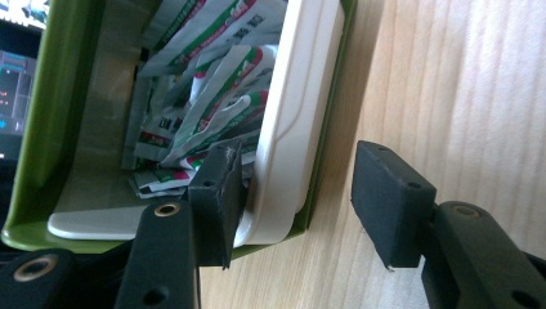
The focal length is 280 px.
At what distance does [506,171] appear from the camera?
9.0 centimetres

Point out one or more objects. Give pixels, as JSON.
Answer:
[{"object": "packets", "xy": [213, 97]}]

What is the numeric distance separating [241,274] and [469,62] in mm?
195

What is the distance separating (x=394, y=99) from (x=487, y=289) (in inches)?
3.80

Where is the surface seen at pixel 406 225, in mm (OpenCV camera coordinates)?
(35, 19, 73)

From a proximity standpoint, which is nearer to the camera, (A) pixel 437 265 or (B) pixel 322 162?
(A) pixel 437 265

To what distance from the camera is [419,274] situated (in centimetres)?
10.7

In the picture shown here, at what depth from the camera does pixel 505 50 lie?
0.095m

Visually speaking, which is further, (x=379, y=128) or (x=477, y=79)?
(x=379, y=128)

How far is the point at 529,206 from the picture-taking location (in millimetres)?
85

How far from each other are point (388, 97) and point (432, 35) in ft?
0.099

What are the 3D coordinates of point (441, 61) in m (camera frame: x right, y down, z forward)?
(0.069, -0.038, 0.113)

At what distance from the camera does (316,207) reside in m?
0.159

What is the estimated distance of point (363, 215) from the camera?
0.096m

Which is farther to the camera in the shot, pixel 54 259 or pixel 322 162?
pixel 322 162

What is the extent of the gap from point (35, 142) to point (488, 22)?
16.4cm

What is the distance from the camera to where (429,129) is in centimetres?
11.3

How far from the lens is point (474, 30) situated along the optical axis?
0.342ft
